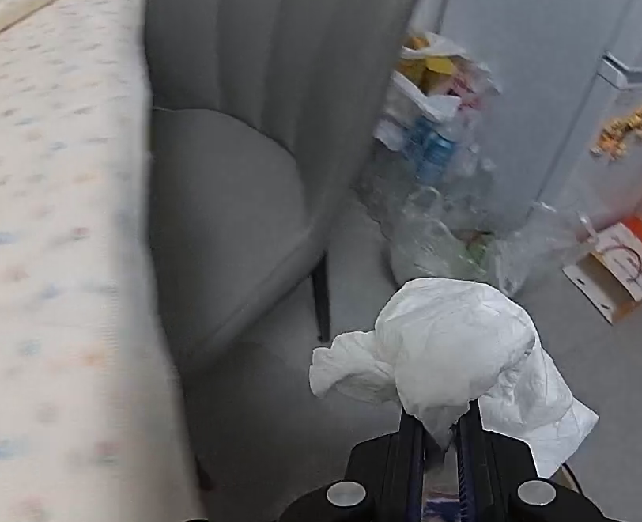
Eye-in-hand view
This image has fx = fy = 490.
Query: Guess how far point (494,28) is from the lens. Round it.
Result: ~0.93 m
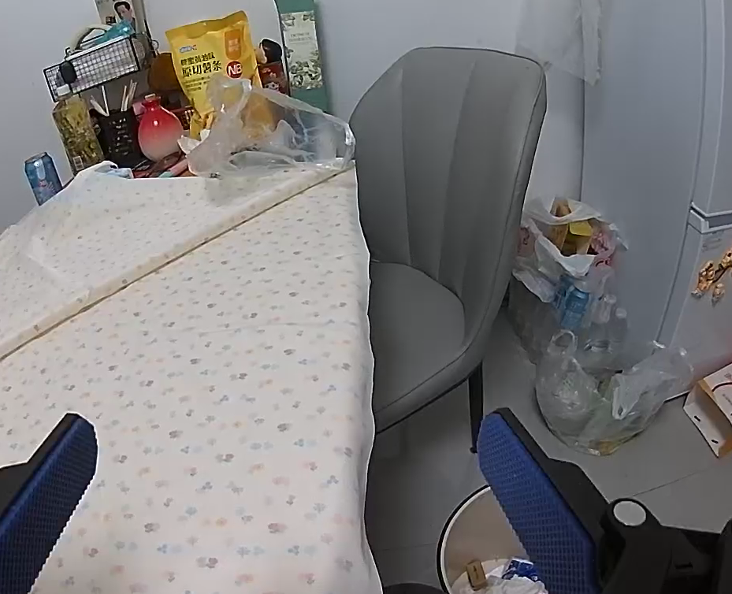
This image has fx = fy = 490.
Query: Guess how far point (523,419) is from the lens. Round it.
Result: ~1.22 m
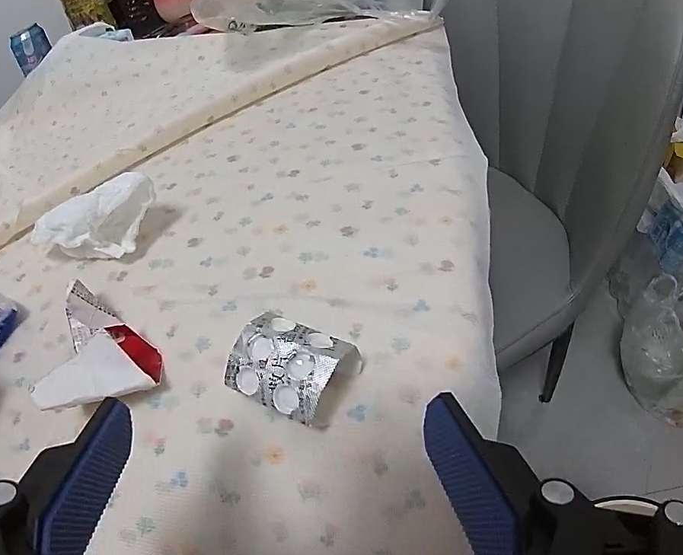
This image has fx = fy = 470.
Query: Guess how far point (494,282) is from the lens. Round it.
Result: ~0.59 m
